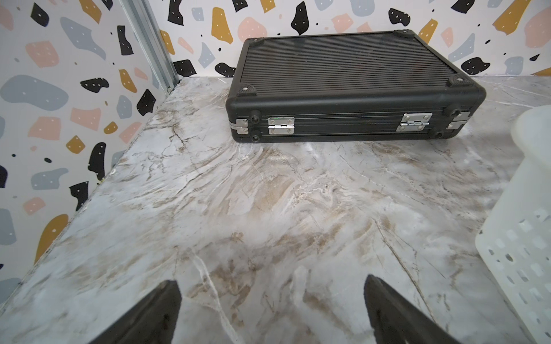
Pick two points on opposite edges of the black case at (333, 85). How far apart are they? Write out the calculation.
Actual size ~ 28.5 cm
Edge pixels: (229, 88), (478, 83)
Apparent size = sqrt((478 - 229)**2 + (88 - 83)**2) = 249 px
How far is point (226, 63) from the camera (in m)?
0.409
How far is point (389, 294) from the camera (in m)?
0.078
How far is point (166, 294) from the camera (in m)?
0.083
